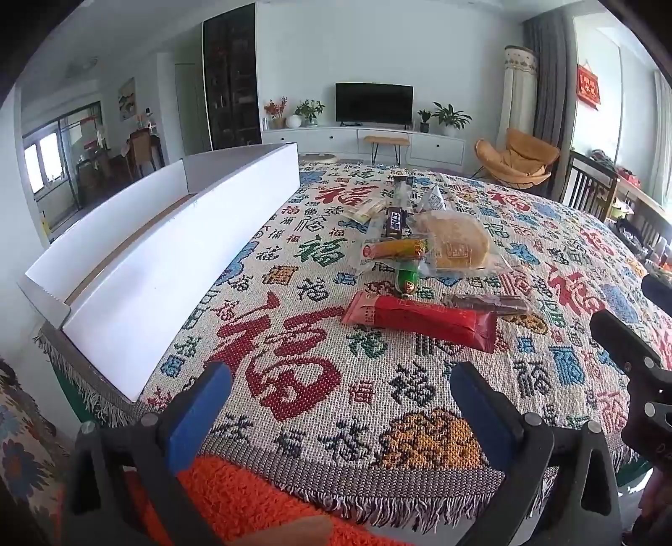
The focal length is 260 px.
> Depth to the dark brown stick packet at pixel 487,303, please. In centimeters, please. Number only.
22.6
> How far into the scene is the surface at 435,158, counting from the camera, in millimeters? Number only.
2460
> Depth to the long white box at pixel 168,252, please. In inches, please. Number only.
7.7
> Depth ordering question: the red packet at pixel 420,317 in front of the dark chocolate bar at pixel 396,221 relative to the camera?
Yes
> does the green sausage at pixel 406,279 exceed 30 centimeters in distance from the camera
No
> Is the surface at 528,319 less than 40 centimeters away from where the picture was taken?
Yes
